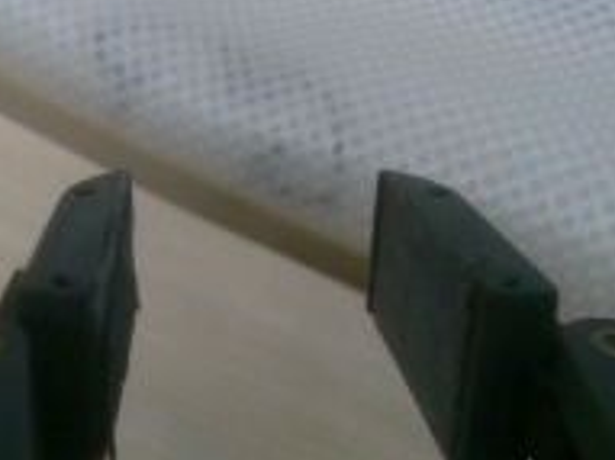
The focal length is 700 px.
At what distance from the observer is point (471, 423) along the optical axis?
0.260 feet

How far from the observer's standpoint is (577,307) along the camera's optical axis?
0.127 m

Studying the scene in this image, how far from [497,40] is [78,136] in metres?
0.095

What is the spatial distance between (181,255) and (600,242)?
0.267 feet

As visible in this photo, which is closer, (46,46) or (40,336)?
(40,336)

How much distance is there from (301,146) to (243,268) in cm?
3.9

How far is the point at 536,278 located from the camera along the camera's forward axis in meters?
0.078

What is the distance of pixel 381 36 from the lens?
151 millimetres

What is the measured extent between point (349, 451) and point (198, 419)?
31 millimetres

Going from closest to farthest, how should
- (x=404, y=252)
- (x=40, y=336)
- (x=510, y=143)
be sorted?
(x=40, y=336) < (x=404, y=252) < (x=510, y=143)

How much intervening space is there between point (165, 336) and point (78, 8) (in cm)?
7.2

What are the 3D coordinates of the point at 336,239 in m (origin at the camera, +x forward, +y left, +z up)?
(0.149, -0.005, -0.002)

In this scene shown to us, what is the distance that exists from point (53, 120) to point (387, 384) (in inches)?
3.66

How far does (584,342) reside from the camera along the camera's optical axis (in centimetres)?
7.4

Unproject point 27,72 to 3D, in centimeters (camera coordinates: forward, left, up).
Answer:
(14.5, 6.2, 3.5)

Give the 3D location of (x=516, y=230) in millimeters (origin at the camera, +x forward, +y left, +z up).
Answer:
(125, -34, 0)

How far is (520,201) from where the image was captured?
12.4 cm

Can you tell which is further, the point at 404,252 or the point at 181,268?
the point at 181,268

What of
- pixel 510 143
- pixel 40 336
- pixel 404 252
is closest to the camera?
pixel 40 336

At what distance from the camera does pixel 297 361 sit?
15.2 cm

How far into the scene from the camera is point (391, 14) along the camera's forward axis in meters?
0.159

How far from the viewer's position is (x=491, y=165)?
12.7cm

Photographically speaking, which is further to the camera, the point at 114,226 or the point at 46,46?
the point at 46,46
